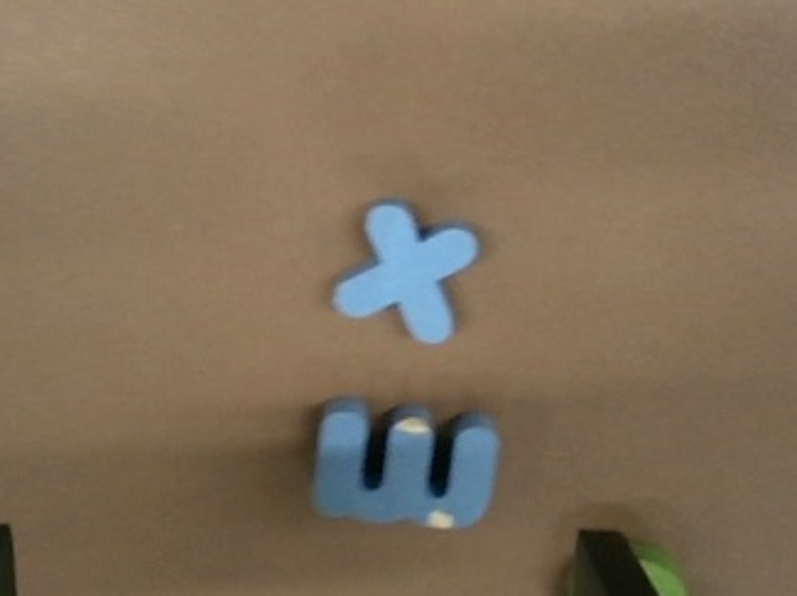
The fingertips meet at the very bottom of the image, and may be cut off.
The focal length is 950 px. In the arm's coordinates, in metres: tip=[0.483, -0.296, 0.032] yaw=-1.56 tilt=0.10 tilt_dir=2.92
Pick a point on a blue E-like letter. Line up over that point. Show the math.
Blue E-like letter: pixel (403, 462)
Spot straight below the gripper: (307, 497)
Error right in the picture: about 0.020 m
Error up in the picture: about 0.008 m
Picture right, in the arm's axes = (cos(yaw), sin(yaw)) = (cos(-1.56), sin(-1.56)) = (0.011, -1.000)
Picture up, in the arm's axes = (-sin(yaw), cos(yaw)) = (1.000, 0.011)
Move = error right * picture right + error up * picture up = 0.020 * (0.011, -1.000) + 0.008 * (1.000, 0.011) = (0.008, -0.020) m
Goal = tip + move = (0.483, -0.296) + (0.008, -0.020) = (0.491, -0.316) m
Length of the move = sqrt(0.008^2 + (-0.020)^2) = 0.022 m
Lined up already (within 0.02 m)? 0.022 >= 0.02, so no
